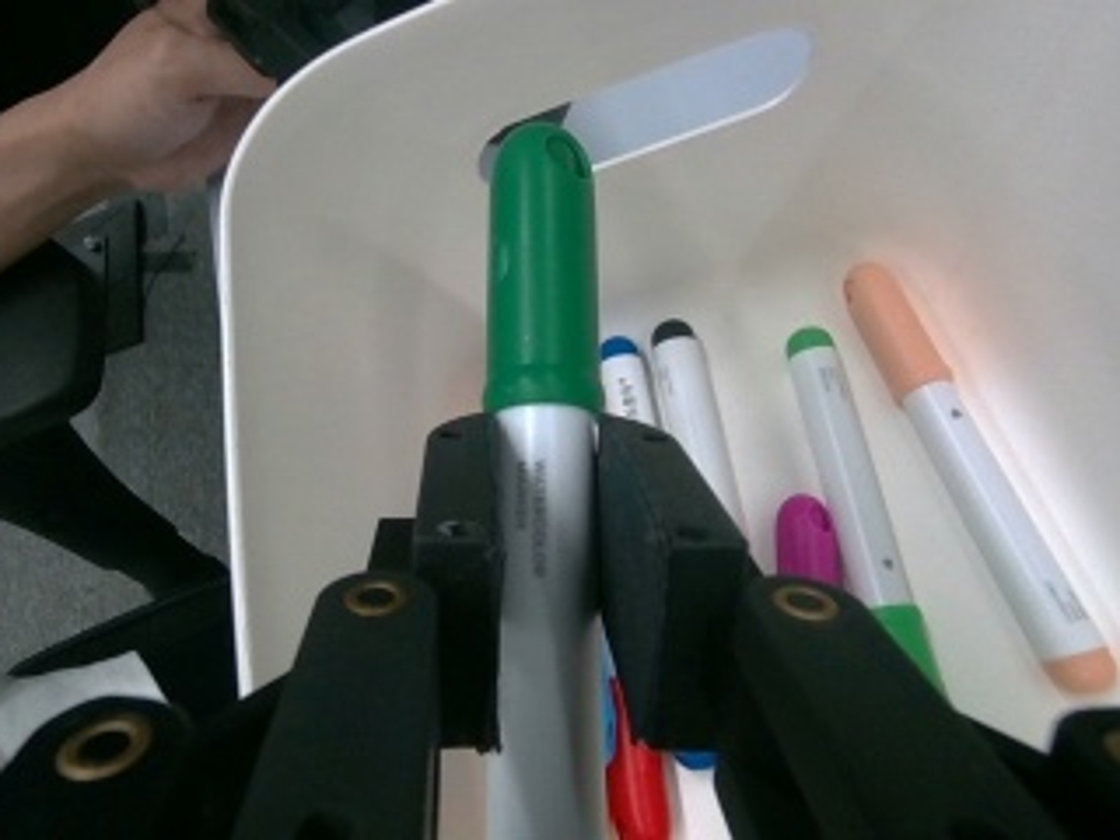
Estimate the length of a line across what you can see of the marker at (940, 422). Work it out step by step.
True size ≈ 13.1 cm
Edge pixels: (853, 270), (1094, 689)
Size in pixels = sqrt((1094 - 853)^2 + (689 - 270)^2) = 483 px
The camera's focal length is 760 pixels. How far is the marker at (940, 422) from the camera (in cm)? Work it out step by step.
Depth = focal length * true size / size in pixels = 760 * 13.1 / 483 = 20.6 cm
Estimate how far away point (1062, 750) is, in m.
0.056
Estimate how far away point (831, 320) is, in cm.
24.5
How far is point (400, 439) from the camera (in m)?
0.199
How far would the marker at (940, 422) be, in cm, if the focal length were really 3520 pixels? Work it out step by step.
Depth = focal length * true size / size in pixels = 3520 * 13.1 / 483 = 95.5 cm
